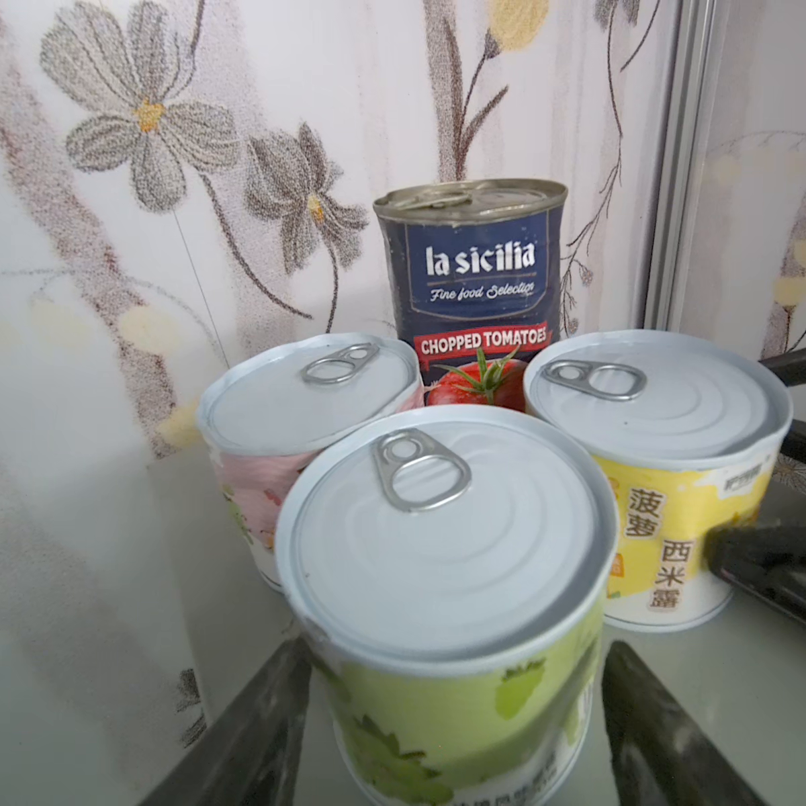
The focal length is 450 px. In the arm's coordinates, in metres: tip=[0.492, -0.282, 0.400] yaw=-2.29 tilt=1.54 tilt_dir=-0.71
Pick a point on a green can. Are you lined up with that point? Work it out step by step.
Green can: at (444, 557)
Going straight down, the gripper lands at: (451, 657)
Error right in the image ≈ 0.000 m
Error up in the image ≈ 0.007 m
Image right, in the arm's axes = (cos(yaw), sin(yaw)) = (cos(-2.29), sin(-2.29)) = (-0.659, -0.752)
Image up, in the arm's axes = (-sin(yaw), cos(yaw)) = (0.752, -0.659)
Move = error right * image right + error up * image up = 0.000 * (-0.659, -0.752) + 0.007 * (0.752, -0.659) = (0.005, -0.005) m
Goal = tip + move = (0.492, -0.282) + (0.005, -0.005) = (0.497, -0.287) m
Length of the move = sqrt(0.005^2 + (-0.005)^2) = 0.007 m
Lined up (within 0.02 m)? 0.007 < 0.02, so yes
